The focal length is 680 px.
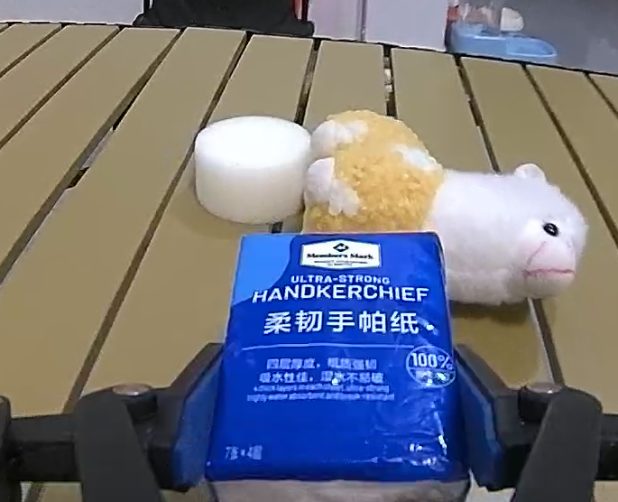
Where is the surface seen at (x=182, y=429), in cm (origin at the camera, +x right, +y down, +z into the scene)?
(-2.1, 2.9, 10.6)

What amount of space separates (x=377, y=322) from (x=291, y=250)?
0.102 ft

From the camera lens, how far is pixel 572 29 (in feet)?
8.31

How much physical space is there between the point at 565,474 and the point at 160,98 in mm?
415

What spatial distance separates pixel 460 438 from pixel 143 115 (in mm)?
353

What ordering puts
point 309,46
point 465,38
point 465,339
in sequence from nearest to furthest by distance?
point 465,339, point 309,46, point 465,38

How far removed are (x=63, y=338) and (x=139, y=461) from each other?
0.19 m

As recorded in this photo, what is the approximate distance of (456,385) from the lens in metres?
0.13

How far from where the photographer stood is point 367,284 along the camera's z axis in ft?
0.50

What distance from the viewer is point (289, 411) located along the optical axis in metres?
0.13

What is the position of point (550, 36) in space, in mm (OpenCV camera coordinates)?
(936, -823, 2400)

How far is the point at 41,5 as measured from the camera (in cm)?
174.4

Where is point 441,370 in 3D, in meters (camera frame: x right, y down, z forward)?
(0.027, 0.025, 0.134)

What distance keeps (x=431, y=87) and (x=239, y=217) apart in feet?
0.76

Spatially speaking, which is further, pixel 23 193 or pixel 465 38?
pixel 465 38

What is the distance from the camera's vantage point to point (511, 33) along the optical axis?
5.948 ft

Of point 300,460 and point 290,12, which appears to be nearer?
point 300,460

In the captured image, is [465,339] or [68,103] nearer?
[465,339]

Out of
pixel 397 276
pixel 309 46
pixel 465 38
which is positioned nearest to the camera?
pixel 397 276

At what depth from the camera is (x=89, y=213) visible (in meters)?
0.33

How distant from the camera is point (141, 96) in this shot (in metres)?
0.45

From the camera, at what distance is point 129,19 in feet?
5.73

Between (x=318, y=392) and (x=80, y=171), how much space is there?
0.911 ft
